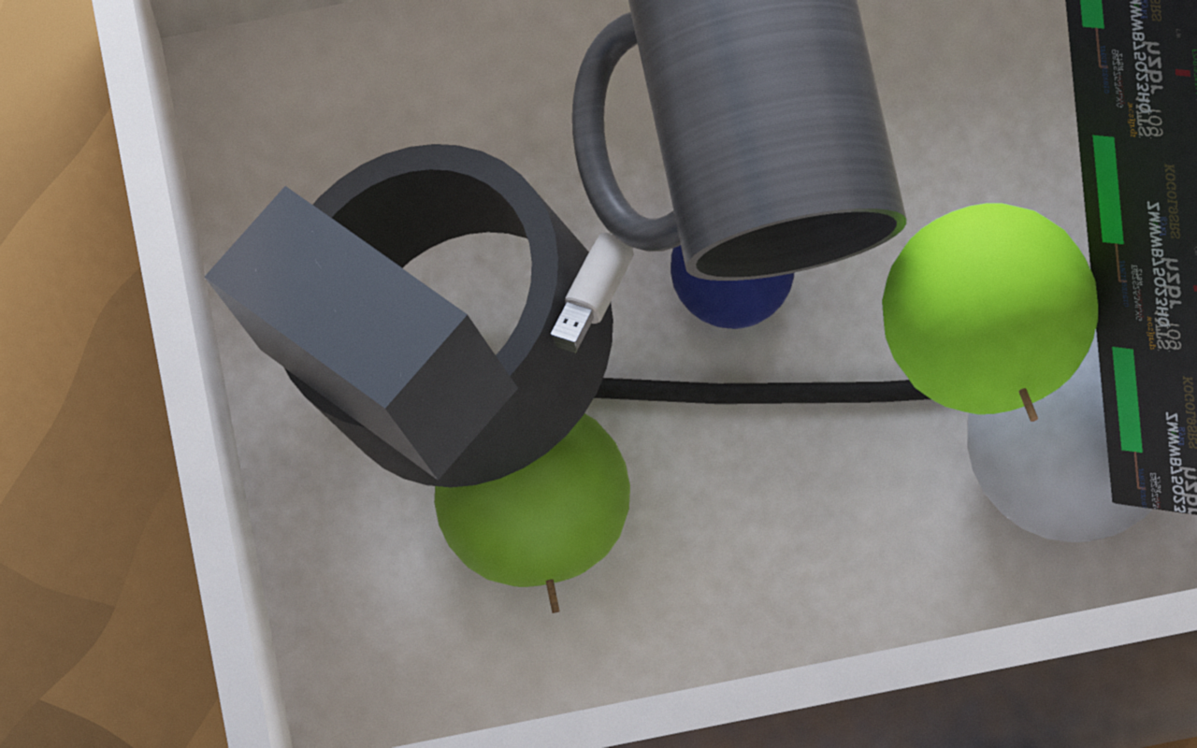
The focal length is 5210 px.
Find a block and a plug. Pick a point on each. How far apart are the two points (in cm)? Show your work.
Block: pixel (362, 332), depth ~ 150.0 cm
Plug: pixel (592, 291), depth ~ 154.1 cm
Difference in the image plane ~ 6.7 cm
Depth difference = 154.1 - 150.0 = 4.1 cm
Distance = sqrt(difference in the image plane**2 + depth difference**2) = sqrt(6.7**2 + 4.1**2) = 7.9 cm
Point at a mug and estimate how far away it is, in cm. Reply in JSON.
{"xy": [747, 135], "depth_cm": 148.4}
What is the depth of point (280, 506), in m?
1.639
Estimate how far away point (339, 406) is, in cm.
154.4
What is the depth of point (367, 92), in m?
1.674
